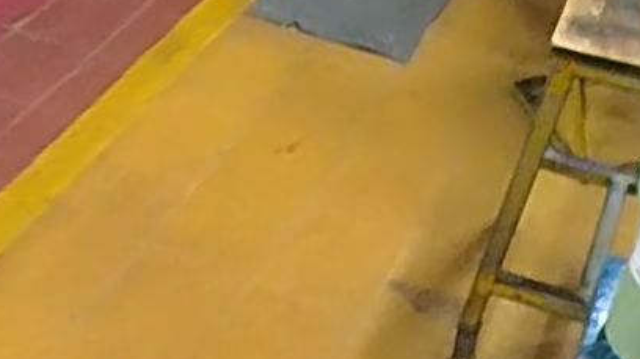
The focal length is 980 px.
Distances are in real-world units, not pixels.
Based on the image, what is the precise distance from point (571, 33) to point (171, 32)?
119.8 cm

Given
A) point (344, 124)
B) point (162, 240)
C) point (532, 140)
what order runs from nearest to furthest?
point (532, 140), point (162, 240), point (344, 124)

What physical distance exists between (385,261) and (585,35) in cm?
67.0

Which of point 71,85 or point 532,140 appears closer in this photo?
point 532,140

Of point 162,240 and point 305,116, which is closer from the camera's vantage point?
point 162,240

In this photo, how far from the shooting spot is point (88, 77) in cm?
207.3

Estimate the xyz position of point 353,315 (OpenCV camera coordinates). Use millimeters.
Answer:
(56, 225, 1635)

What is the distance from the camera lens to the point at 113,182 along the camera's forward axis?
185.3cm

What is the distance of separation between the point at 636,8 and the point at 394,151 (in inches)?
30.33

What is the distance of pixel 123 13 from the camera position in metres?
2.249

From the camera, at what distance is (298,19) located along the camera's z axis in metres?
2.199

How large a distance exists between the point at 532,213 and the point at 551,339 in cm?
28.0

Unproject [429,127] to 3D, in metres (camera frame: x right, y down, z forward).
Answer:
(0.216, -0.103, 1.952)

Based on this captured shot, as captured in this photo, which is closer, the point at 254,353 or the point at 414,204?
the point at 254,353

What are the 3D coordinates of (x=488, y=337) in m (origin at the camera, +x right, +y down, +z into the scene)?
(0.267, 0.250, 1.566)

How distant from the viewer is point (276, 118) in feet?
6.518

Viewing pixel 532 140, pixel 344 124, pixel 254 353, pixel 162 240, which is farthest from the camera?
pixel 344 124

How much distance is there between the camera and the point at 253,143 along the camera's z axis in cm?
192.2

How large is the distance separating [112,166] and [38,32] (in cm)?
48.5

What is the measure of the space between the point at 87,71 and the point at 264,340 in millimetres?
793

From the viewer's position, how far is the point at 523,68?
198.6 centimetres

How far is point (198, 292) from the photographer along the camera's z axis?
1668 mm

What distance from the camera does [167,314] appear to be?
1.634 meters
